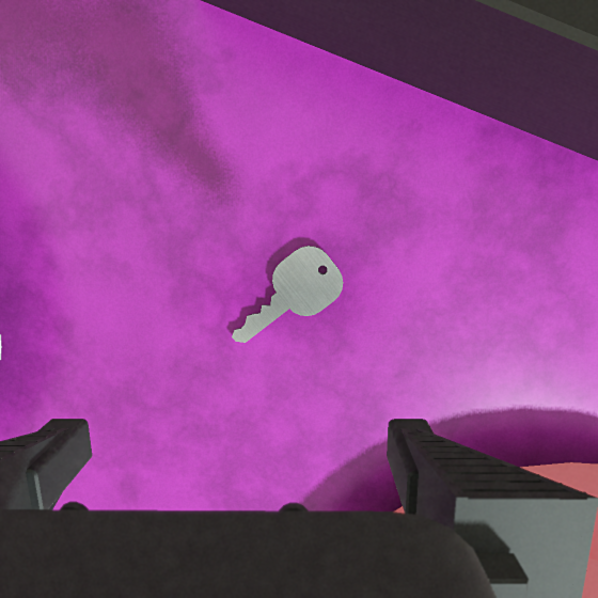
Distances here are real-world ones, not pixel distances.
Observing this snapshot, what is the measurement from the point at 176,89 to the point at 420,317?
0.138m

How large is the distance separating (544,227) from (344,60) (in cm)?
10.5

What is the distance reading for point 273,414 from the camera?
19.8cm

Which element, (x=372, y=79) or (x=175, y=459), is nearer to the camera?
(x=372, y=79)

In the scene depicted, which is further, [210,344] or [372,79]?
[210,344]

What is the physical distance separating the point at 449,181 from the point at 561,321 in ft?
0.255

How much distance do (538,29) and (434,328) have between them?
114 millimetres

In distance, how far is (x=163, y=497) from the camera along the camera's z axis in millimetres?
209

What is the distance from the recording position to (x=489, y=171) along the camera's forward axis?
17.3 centimetres

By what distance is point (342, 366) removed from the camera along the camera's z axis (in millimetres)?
192

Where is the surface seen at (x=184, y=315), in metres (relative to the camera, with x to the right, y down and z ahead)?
(-0.051, 0.007, 0.191)

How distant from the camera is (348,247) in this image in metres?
0.181

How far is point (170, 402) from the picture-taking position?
19.9 cm

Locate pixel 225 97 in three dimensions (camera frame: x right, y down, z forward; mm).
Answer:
(-29, -81, 172)

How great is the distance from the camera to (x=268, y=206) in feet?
0.589

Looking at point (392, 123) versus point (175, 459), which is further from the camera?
point (175, 459)

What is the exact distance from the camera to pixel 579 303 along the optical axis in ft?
0.594

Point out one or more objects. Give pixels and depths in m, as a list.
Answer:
- key [296, 289]: 0.182 m
